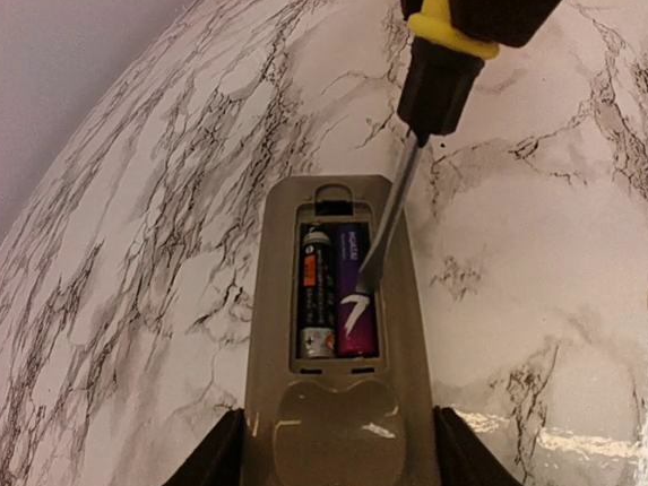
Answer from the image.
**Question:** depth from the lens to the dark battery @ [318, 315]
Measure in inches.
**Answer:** 4.0 in

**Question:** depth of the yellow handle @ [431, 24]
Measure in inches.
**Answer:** 2.4 in

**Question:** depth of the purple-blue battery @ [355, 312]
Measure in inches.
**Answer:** 3.9 in

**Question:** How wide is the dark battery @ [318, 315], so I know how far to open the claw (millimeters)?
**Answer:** 10 mm

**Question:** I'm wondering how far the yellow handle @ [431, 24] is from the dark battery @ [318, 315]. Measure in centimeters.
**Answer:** 7.5 cm

